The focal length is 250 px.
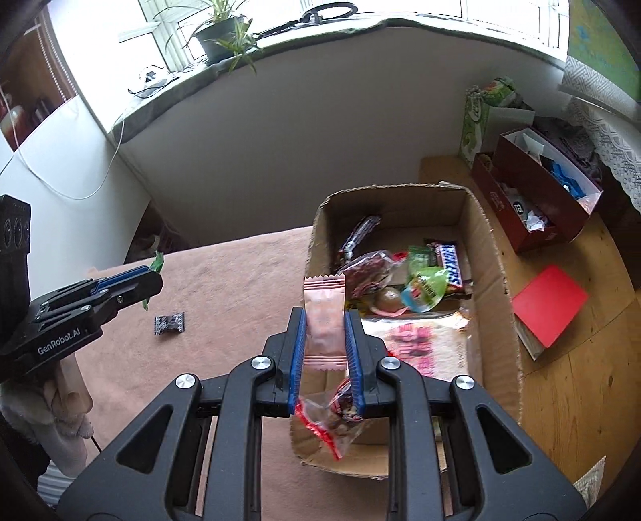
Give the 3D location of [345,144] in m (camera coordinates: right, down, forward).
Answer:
(0.068, -0.320, 0.677)

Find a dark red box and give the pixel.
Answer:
(535, 198)

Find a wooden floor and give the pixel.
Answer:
(569,401)

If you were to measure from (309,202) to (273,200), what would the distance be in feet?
0.415

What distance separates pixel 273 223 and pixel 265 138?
0.367 metres

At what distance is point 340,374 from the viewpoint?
21.2 cm

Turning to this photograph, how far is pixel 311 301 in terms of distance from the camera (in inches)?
4.90

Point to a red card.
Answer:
[549,305]

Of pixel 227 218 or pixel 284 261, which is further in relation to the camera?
pixel 227 218

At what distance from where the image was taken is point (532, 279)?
1.399 feet

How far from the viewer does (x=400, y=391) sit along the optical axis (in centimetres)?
6.5

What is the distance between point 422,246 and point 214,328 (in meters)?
0.266

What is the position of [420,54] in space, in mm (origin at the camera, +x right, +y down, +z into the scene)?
(247, -501, 436)

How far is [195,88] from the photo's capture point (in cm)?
47.0

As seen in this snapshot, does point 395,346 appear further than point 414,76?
No

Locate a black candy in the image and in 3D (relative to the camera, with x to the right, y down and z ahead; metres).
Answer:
(169,323), at (-0.206, 0.095, 0.278)

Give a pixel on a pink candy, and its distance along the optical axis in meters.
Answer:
[325,321], 0.120 meters

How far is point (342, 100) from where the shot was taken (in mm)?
557

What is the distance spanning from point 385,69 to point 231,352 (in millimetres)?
672

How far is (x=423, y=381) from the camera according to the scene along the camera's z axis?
0.224 feet

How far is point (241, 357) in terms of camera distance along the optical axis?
0.247m

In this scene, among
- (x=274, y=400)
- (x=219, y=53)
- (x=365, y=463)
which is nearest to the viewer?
(x=274, y=400)
